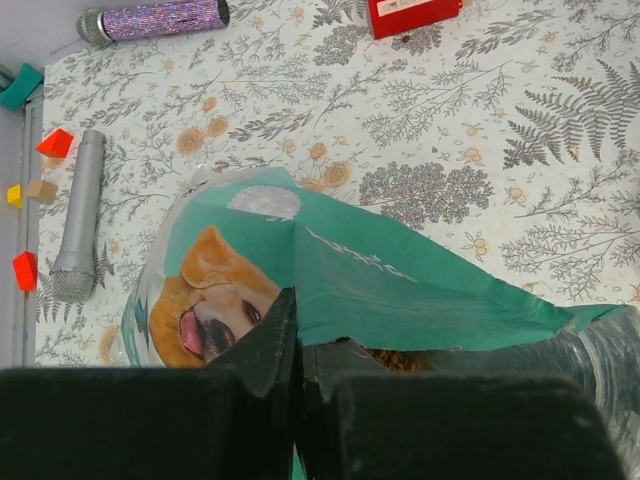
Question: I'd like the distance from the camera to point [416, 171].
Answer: About 45.3 cm

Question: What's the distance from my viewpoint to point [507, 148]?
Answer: About 43.4 cm

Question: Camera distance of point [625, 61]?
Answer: About 42.8 cm

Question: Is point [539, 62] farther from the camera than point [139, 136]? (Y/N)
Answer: N

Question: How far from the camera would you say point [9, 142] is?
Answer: About 68.1 cm

